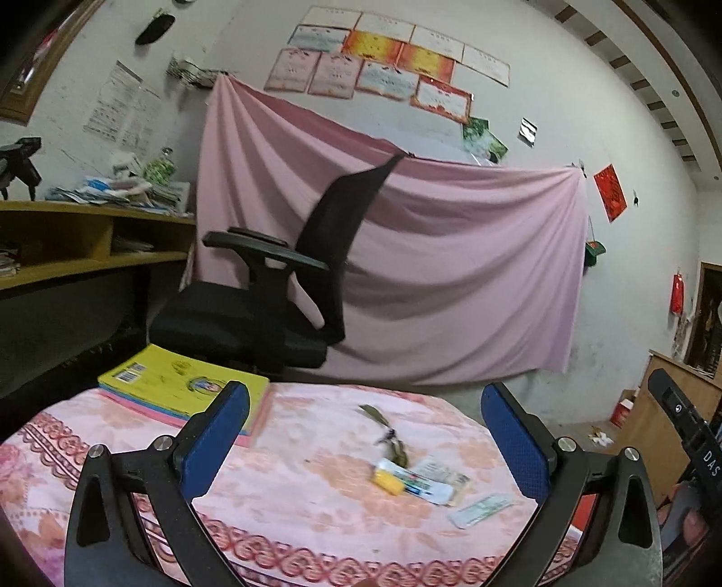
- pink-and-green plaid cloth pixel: Pink-and-green plaid cloth not visible
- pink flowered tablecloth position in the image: (293, 506)
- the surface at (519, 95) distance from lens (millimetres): 1007
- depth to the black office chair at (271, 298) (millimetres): 483
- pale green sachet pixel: (481, 509)
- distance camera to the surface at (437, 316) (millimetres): 1139
